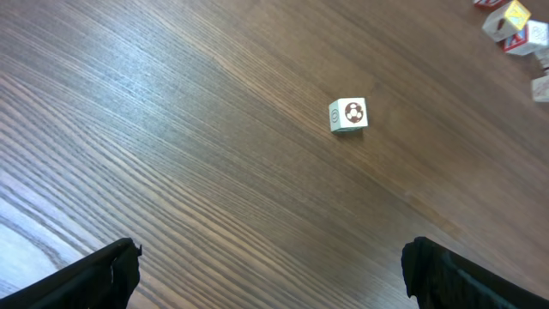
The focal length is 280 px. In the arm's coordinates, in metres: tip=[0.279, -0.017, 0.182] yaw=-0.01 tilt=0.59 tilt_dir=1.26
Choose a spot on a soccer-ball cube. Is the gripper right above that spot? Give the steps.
Soccer-ball cube: pixel (347, 108)
Spot straight below the gripper: (236, 206)
Offset right in the picture: about 0.109 m
Offset up in the picture: about 0.102 m
Picture right, in the arm's axes = (cos(yaw), sin(yaw)) = (cos(-0.01), sin(-0.01)) = (1.000, -0.010)
Picture up, in the arm's axes = (-sin(yaw), cos(yaw)) = (0.010, 1.000)
Move = offset right * picture right + offset up * picture up = 0.109 * (1.000, -0.010) + 0.102 * (0.010, 1.000) = (0.110, 0.101) m
New position = tip + move = (0.279, -0.017) + (0.110, 0.101) = (0.389, 0.084) m
Distance to move = sqrt(0.110^2 + 0.101^2) = 0.149 m
Lined up (within 0.02 m)? 0.149 >= 0.02, so no
